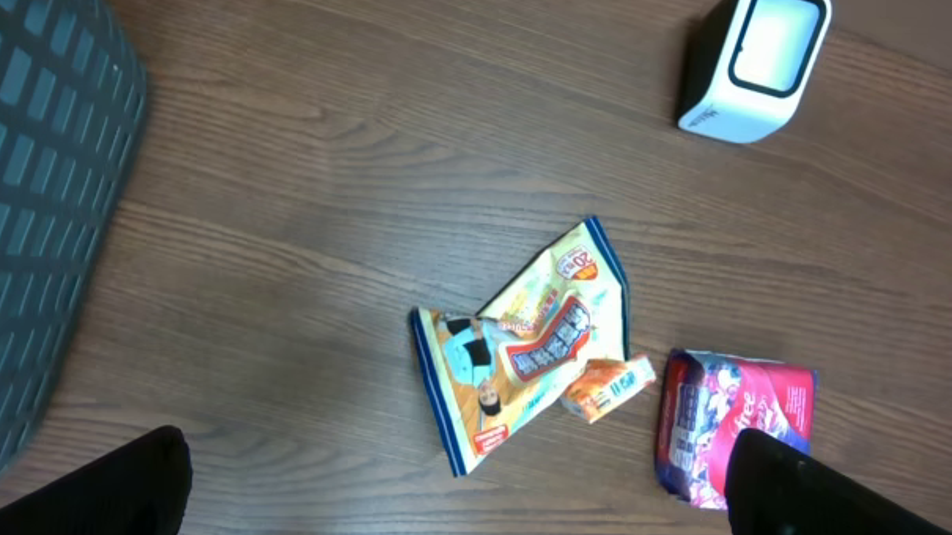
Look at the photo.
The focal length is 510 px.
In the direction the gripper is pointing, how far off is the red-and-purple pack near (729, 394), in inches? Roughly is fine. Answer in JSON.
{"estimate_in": 11}
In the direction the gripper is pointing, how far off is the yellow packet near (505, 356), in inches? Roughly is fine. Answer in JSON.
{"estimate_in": 11}
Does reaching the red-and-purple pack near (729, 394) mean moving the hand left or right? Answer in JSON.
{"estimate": "right"}
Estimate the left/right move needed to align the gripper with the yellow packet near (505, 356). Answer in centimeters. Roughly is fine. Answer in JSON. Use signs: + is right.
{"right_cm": 4}
